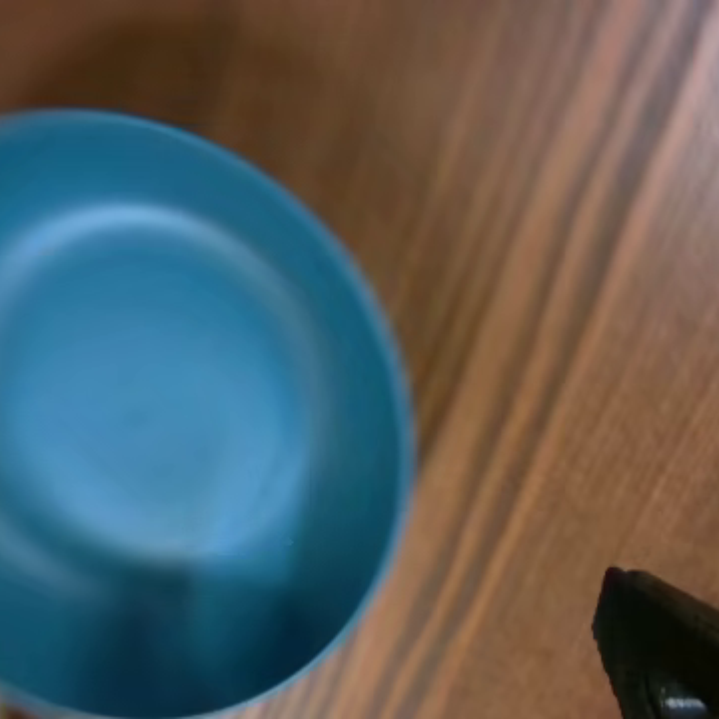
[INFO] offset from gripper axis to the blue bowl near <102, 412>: 3 in left, 2 in down
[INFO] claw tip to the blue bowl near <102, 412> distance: 7 in
